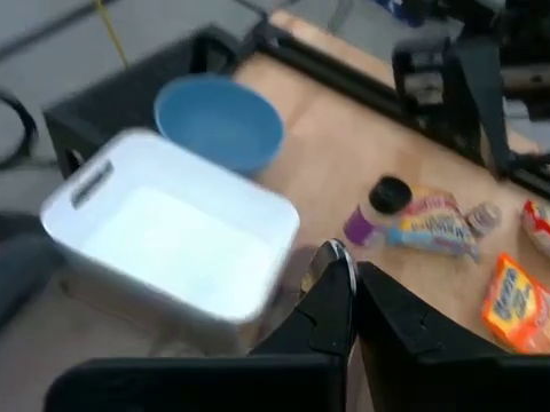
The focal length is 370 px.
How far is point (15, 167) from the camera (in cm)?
125.6
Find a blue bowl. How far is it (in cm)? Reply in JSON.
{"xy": [218, 121], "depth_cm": 48.4}
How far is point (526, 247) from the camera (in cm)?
59.3
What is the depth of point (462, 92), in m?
0.21
